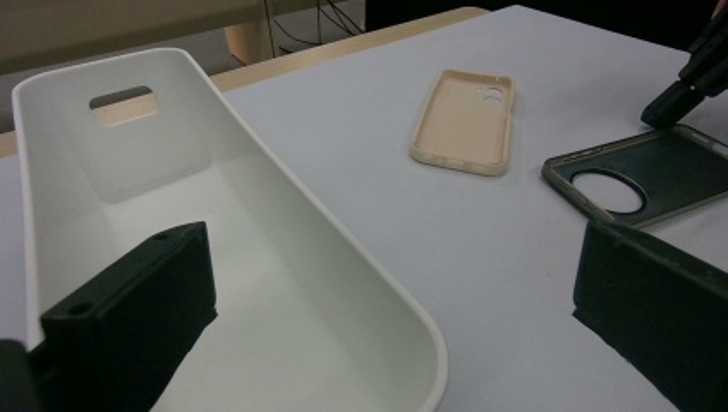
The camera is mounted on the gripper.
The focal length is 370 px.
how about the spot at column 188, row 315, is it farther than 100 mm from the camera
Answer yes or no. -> no
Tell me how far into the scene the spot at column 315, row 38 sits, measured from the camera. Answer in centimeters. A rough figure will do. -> 215 cm
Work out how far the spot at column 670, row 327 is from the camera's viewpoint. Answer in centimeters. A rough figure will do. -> 7 cm
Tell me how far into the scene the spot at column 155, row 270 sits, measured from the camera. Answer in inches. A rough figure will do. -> 3 in
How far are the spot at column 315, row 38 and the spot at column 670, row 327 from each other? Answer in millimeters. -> 2332 mm
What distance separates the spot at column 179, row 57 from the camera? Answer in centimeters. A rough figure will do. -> 25 cm
